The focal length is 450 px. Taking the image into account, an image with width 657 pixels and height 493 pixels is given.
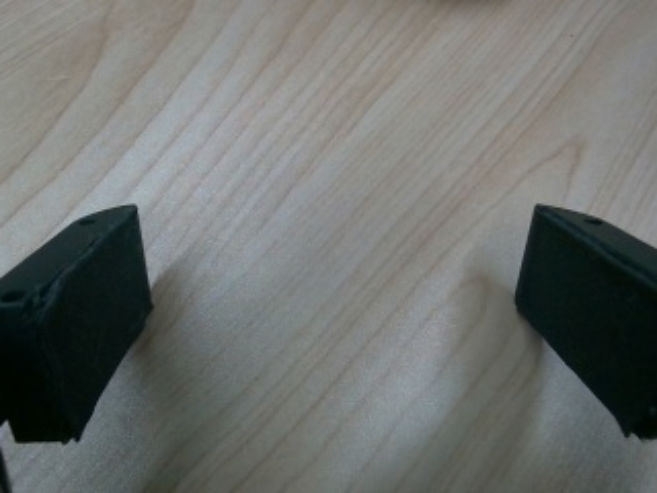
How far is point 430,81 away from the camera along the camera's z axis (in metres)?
0.132

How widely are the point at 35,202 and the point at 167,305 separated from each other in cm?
4.6

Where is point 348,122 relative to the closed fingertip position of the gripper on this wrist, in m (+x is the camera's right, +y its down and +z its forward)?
(0.006, -0.030, 0.017)

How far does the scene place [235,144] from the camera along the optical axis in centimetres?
12.0

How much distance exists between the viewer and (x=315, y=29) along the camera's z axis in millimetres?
138

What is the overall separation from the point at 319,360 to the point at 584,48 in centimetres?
12.5

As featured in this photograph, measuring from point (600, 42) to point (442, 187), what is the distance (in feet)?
0.252

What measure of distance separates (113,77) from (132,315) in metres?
0.080

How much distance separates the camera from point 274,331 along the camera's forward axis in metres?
0.101

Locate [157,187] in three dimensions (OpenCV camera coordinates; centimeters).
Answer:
(-4.5, -1.5, 11.4)

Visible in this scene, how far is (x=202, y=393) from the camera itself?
0.312 feet

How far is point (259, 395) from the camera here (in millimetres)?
96

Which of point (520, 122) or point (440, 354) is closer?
point (440, 354)

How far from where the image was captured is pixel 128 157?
116 millimetres

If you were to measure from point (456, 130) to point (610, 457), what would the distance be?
85 mm

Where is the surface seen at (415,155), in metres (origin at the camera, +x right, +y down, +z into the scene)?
(0.023, -0.025, 0.122)

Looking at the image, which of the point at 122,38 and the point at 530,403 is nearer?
the point at 530,403

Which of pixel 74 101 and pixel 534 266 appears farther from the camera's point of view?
pixel 74 101

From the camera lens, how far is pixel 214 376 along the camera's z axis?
9.7 centimetres

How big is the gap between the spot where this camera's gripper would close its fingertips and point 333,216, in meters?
0.007

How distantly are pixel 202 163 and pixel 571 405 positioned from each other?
0.105m

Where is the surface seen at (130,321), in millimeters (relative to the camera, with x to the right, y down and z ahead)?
(-38, 14, 83)

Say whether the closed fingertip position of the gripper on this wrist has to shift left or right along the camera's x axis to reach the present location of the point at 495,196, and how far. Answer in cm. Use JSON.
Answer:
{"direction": "right", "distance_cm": 4.4}

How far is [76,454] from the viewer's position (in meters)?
0.089

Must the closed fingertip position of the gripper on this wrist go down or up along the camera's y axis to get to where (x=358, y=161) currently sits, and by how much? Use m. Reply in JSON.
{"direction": "up", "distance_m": 0.018}
